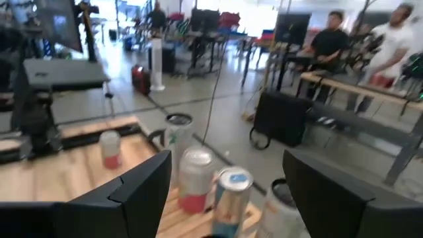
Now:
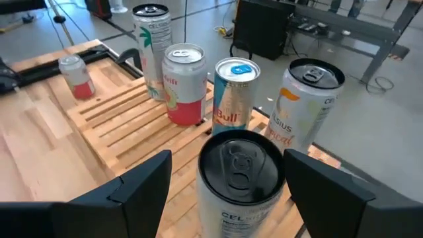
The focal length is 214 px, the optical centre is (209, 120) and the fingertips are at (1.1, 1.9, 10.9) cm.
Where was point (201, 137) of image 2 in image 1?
[206, 225]
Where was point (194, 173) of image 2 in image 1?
out of view
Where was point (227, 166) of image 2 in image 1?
out of view
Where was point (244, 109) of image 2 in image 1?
[237, 211]
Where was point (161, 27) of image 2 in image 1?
[185, 132]
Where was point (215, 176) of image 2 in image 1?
out of view
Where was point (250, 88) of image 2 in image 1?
[243, 196]
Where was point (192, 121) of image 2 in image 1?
[198, 209]
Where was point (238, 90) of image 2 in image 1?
[233, 196]
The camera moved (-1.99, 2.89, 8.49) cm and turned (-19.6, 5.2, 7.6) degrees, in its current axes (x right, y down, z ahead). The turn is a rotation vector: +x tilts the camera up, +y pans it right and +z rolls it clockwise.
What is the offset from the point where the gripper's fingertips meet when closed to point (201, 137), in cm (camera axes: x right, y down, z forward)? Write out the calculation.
Match in image 1: (206, 225)
Lens distortion: small
Corrected for the turn = (206, 225) rotated by (19.6, -5.2, -7.6) degrees = (196, 146)
Shift in y = 146 − 137 = 9 px, too small to triangulate
Estimated depth ≈ 34.5 cm
Right of the camera = (x − centre x) × depth / focal length = (201 − 209) × 34.5 / 214 = -1.3 cm
Down from the camera = (y − centre y) × depth / focal length = (137 − 120) × 34.5 / 214 = 2.7 cm
Offset = (right, down, depth) − fingertips = (-1.3, 2.7, 34.5) − (1.1, 1.9, 10.9) = (-2.4, 0.8, 23.6) cm
If I closed now, would that point be between the fingertips? no
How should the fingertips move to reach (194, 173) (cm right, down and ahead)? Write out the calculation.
Match in image 1: out of view, so can't triangulate
Estimated depth ≈ 29.9 cm
Right of the camera = (x − centre x) × depth / focal length = (194 − 209) × 29.9 / 214 = -2.1 cm
Down from the camera = (y − centre y) × depth / focal length = (173 − 120) × 29.9 / 214 = 7.4 cm
Offset = (right, down, depth) − fingertips = (-2.1, 7.4, 29.9) − (1.1, 1.9, 10.9) = (-3.2, 5.5, 19.0) cm
If I closed now, would that point be between the fingertips? no
